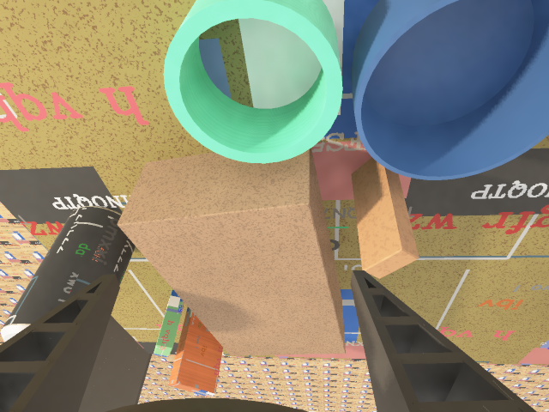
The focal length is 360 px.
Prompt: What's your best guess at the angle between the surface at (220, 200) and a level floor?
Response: 90°

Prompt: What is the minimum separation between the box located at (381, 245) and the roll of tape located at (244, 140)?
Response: 2.6 inches

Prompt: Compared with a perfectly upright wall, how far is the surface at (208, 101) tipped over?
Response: 0°

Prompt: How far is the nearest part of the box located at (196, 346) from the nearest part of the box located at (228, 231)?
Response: 0.7 inches

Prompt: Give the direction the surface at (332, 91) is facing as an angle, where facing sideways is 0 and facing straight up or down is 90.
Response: 90°

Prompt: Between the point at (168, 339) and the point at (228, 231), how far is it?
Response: 8.3 inches

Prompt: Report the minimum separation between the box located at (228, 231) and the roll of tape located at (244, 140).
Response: 0.8 inches

